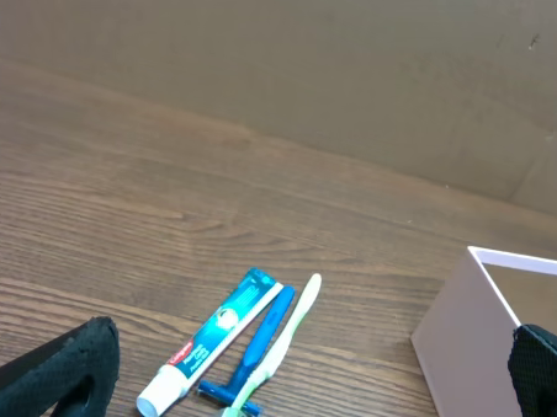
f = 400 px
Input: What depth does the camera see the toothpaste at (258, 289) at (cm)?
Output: 31.7
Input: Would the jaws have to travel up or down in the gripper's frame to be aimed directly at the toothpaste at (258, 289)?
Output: down
